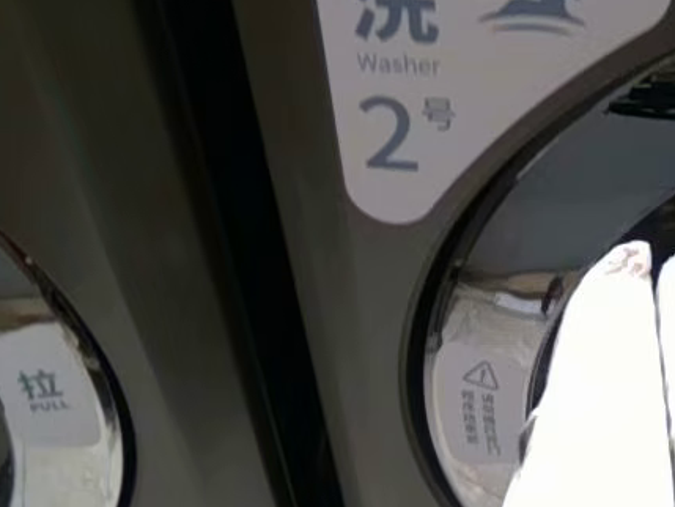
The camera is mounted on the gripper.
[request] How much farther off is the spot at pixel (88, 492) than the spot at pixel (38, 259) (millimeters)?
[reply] 127 mm
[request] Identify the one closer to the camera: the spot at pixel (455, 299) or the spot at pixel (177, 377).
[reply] the spot at pixel (455, 299)
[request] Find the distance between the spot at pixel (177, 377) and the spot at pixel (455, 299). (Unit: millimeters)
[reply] 198 mm
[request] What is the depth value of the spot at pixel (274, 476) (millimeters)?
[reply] 766 mm
